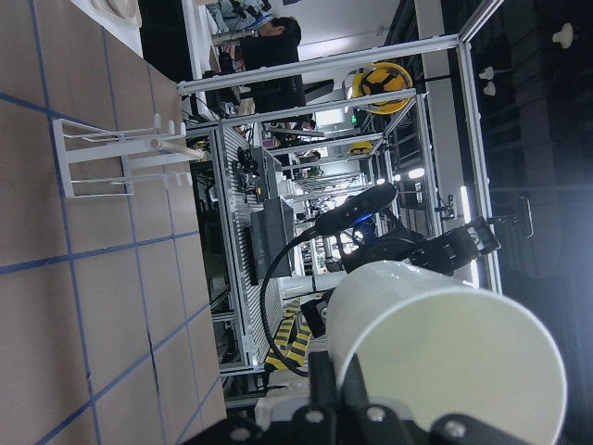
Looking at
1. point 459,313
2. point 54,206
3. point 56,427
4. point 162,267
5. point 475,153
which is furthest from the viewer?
point 475,153

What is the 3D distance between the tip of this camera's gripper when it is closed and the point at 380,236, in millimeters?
255

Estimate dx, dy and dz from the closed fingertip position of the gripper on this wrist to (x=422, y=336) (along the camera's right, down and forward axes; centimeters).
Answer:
(4.8, -0.3, 5.0)

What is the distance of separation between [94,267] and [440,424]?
780 mm

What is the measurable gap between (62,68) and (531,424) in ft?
2.806

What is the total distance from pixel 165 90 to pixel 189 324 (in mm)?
694

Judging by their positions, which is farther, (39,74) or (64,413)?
(39,74)

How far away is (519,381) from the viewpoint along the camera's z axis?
0.167 meters

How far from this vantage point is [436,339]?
8.06 inches

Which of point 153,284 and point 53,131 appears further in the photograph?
point 153,284

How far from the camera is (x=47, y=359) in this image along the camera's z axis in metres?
0.617

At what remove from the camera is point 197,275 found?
1.342 meters

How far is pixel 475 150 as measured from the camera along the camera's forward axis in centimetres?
135.4

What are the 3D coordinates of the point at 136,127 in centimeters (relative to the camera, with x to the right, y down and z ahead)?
(-39.3, -23.4, 104.0)

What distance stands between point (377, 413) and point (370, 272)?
0.092 m

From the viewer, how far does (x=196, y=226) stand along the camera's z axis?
4.579 ft

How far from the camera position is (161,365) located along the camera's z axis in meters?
0.991

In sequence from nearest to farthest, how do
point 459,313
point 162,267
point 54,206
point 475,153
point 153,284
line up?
point 459,313
point 54,206
point 153,284
point 162,267
point 475,153

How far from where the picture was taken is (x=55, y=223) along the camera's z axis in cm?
67.6

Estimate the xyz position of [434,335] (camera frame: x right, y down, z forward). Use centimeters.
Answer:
(6.5, 5.3, 20.6)

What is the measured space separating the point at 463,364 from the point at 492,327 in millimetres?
29

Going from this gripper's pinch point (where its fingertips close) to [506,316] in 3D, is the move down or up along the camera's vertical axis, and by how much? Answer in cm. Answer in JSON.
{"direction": "up", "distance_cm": 2.3}

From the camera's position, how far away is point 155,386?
37.19 inches

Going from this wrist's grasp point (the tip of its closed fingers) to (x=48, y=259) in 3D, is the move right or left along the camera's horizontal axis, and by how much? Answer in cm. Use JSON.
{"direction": "left", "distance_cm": 39.2}

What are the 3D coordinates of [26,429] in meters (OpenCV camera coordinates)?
(-0.355, 0.268, 0.556)

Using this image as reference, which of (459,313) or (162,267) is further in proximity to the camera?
(162,267)

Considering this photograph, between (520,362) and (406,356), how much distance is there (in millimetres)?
59
